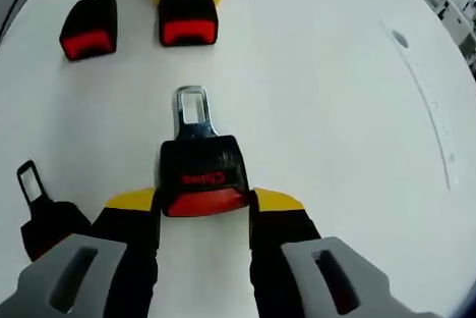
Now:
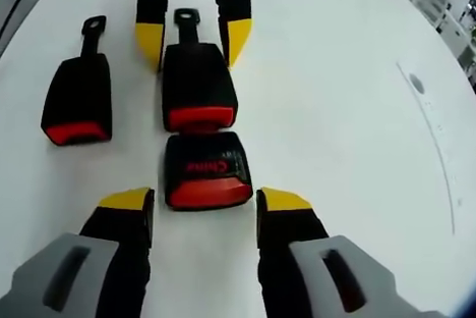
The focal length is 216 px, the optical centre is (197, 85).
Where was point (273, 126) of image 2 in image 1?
[253, 45]
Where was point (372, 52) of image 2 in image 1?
[355, 7]
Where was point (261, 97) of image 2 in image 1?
[244, 25]
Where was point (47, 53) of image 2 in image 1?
[63, 1]
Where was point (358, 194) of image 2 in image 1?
[338, 112]
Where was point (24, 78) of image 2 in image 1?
[43, 21]
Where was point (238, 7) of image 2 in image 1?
out of view
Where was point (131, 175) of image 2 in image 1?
[131, 77]
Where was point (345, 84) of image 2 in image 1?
[323, 24]
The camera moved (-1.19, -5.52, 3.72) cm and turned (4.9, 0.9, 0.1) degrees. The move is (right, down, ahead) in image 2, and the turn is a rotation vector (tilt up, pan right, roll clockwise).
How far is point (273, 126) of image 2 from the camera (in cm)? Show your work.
Same point in image 1: (253, 45)
Lens distortion: small
Corrected for the turn = (253, 45) rotated by (-4.9, -0.9, -0.1) degrees = (249, 64)
Disparity in y = 64 - 126 = -62 px
Pixels from centre = 64 - 85 = -21 px
Depth = (focal length × move down - pixels from centre × move ahead) / disparity = (216 × (-5.52) - (-21) × 3.72) / (-62) = (-1192.32 - (-78.12)) / (-62) = -1114.2 / (-62) = 18.0 cm
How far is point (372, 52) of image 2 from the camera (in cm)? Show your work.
Same point in image 1: (355, 7)
Lens distortion: too large to triangulate
Depth by eye ≈ 24.8 cm
